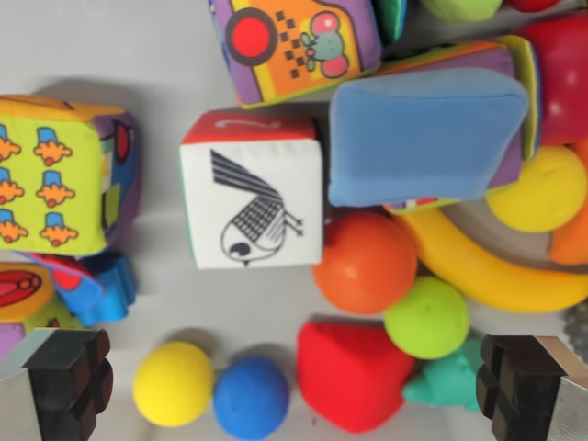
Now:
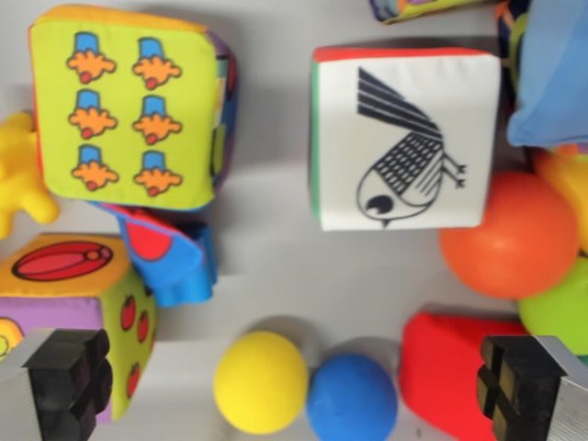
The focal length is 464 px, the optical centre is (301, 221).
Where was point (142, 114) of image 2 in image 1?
[43, 184]
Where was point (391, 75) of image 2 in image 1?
[237, 155]
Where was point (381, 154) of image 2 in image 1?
[236, 212]
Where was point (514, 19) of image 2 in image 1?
hidden
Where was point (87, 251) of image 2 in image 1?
[21, 280]
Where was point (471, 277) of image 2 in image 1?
[330, 299]
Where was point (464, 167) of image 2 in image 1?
[301, 221]
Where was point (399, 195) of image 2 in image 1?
[254, 242]
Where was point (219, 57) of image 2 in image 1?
[102, 139]
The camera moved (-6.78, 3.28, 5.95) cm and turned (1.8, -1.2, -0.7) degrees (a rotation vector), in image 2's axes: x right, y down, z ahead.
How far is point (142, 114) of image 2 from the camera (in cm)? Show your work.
Same point in image 1: (43, 184)
Lens distortion: small
Corrected for the turn = (43, 184) rotated by (-1.8, 1.2, 0.7) degrees = (56, 196)
Disparity in x = 56 - 142 = -86 px
Pixels from centre = 56 - 301 = -245 px
Depth = (focal length * move right - pixels from centre * move ahead) / disparity = (464 * (-6.78) - (-245) * 5.95) / (-86) = (-3145.92 - (-1457.75)) / (-86) = -1688.17 / (-86) = 19.6 cm
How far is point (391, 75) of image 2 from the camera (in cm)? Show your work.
Same point in image 1: (237, 155)
Lens distortion: small
Corrected for the turn = (237, 155) rotated by (-1.8, 1.2, 0.7) degrees = (248, 169)
Disparity in x = 248 - 391 = -143 px
Pixels from centre = 248 - 301 = -53 px
Depth = (focal length * move right - pixels from centre * move ahead) / disparity = (464 * (-6.78) - (-53) * 5.95) / (-143) = (-3145.92 - (-315.35)) / (-143) = -2830.57 / (-143) = 19.8 cm
